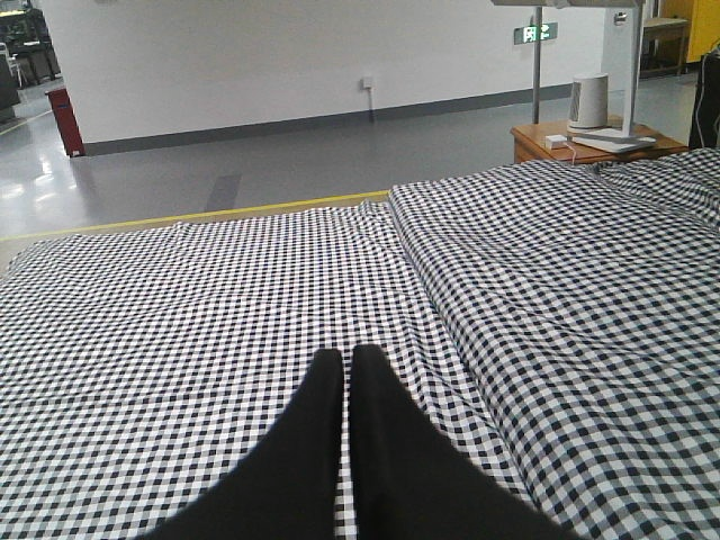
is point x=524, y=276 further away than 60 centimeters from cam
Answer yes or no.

yes

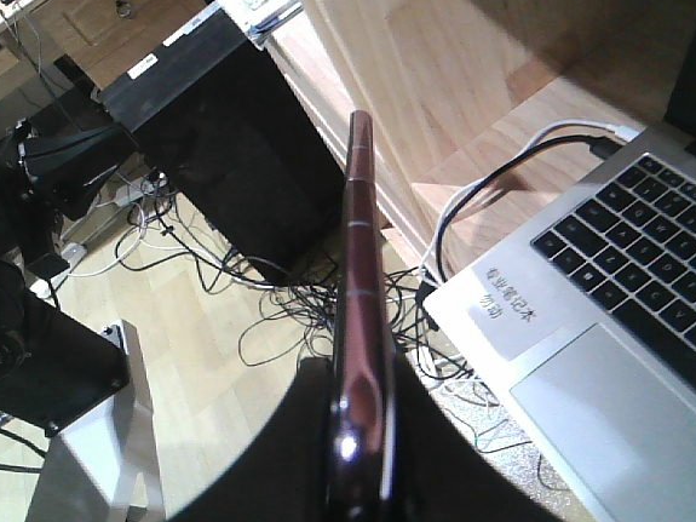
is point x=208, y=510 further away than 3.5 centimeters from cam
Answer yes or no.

yes

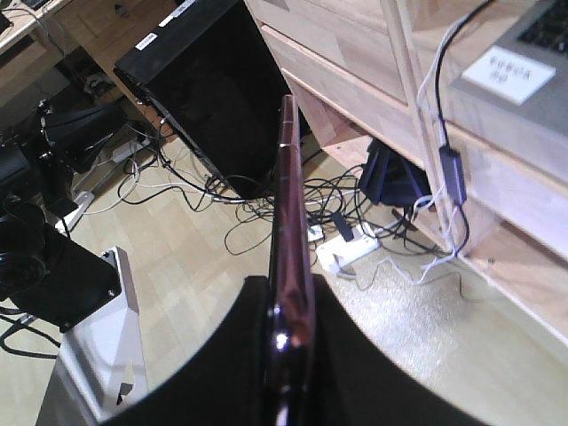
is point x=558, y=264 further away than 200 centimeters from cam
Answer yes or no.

no

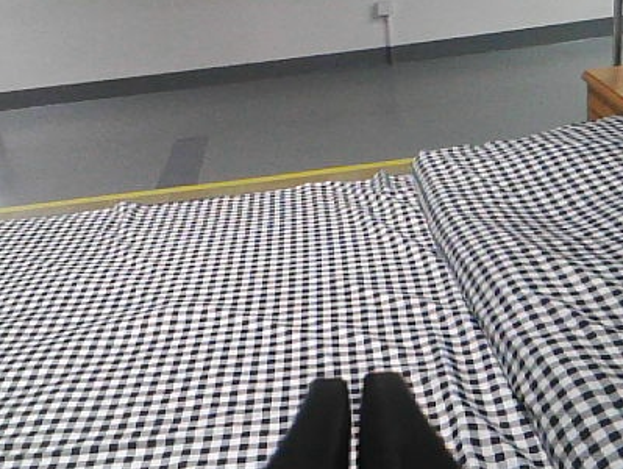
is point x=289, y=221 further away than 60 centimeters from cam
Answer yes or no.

yes

